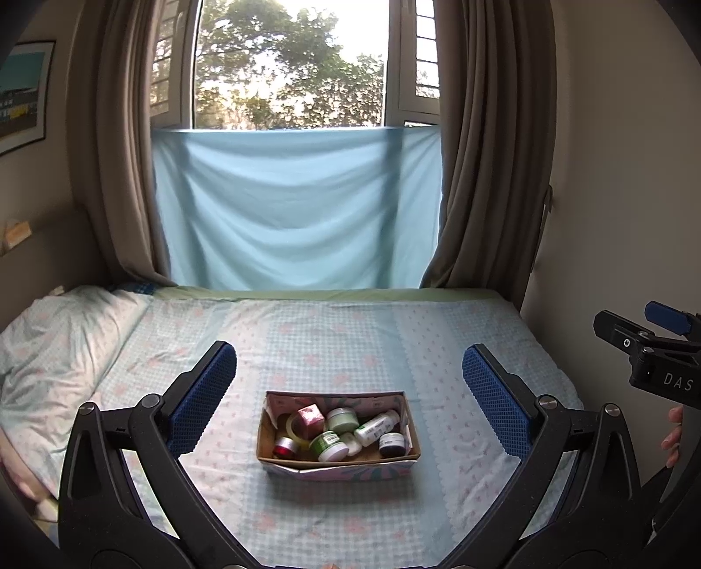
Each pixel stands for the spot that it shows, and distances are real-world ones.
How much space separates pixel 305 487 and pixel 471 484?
1.188ft

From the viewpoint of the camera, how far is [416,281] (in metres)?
1.328

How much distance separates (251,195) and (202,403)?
1.109 metres

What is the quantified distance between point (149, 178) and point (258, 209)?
521 mm

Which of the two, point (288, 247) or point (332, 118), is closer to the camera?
point (332, 118)

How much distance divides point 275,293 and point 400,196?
2.138ft

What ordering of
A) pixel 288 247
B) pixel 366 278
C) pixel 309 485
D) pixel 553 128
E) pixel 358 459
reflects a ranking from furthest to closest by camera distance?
pixel 366 278 → pixel 288 247 → pixel 553 128 → pixel 358 459 → pixel 309 485

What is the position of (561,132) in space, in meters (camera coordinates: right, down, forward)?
(0.844, -0.545, 0.735)

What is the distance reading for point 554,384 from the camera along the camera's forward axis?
0.611 m

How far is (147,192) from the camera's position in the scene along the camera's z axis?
864 millimetres

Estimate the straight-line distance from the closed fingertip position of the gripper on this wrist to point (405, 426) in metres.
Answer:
0.505

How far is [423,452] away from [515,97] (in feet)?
3.770

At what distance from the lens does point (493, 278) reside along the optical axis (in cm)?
111.7

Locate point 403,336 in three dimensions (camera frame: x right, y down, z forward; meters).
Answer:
(0.166, 0.221, 0.841)

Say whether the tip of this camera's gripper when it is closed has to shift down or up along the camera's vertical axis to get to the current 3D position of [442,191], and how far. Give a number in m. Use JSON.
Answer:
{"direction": "up", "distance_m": 0.326}

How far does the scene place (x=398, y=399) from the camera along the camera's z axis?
22.10 inches

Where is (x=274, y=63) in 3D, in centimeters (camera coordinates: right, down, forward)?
(-31.8, -84.6, 84.4)

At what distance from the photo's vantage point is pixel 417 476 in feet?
1.467

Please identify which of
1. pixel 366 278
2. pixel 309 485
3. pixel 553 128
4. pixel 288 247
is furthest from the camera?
pixel 366 278

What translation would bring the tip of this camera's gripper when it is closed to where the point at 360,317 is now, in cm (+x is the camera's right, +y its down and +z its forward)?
(3.0, 13.3, 78.9)

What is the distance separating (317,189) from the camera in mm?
1075

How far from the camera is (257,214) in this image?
110.5 cm

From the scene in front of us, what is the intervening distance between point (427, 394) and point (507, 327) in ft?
1.450

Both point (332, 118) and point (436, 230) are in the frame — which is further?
point (436, 230)

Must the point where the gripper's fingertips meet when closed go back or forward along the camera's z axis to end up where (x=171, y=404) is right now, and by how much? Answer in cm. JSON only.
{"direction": "back", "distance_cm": 6.3}

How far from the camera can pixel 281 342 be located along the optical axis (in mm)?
800
